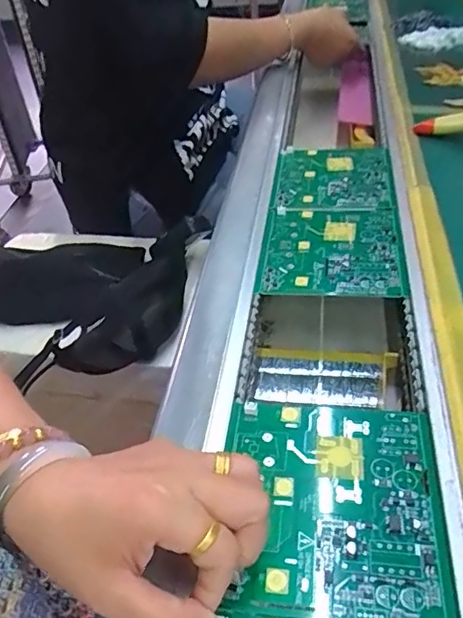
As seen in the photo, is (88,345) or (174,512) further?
(88,345)

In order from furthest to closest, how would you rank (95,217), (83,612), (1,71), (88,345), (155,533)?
(1,71), (95,217), (88,345), (83,612), (155,533)

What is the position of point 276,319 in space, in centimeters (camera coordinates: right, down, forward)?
(4.8, 1.1, 57.0)

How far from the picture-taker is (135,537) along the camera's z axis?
224 millimetres

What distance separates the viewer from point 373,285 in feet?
1.42

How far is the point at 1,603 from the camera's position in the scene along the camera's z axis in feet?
0.79

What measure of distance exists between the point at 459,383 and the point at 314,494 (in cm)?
11.9

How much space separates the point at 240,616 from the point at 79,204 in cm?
93.5

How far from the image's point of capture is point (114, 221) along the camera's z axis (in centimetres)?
104.0

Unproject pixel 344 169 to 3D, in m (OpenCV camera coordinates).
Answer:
(0.125, -0.153, 0.590)

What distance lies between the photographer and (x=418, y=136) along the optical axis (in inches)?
23.98

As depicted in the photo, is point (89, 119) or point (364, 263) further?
point (89, 119)

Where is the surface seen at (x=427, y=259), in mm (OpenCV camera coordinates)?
(162, -40, 438)

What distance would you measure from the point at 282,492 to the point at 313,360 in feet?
0.70

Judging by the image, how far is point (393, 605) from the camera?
24.9 centimetres

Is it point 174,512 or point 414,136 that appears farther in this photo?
point 414,136

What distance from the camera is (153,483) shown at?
23.2 cm

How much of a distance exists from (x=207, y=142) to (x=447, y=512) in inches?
34.38

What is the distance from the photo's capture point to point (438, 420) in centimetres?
32.3

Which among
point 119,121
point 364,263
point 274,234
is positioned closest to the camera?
point 364,263

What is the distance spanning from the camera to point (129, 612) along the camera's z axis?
224mm

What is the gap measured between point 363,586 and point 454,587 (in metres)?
0.04

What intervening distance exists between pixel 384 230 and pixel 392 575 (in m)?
0.32
